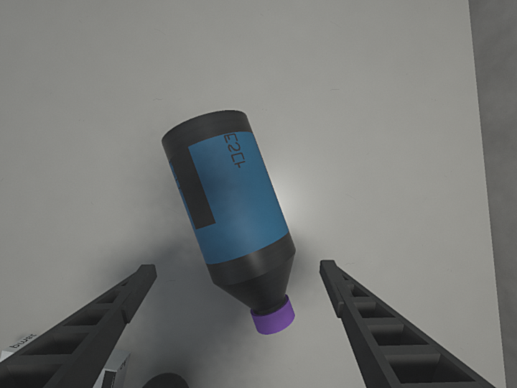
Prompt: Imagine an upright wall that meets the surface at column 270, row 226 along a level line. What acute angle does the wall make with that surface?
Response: 54°

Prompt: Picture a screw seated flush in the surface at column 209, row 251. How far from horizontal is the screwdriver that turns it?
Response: 44°

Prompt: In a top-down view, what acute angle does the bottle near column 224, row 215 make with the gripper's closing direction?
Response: 71°

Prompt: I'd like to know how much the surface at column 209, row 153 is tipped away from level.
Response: 2°

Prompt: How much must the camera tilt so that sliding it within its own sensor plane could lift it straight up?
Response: 87°

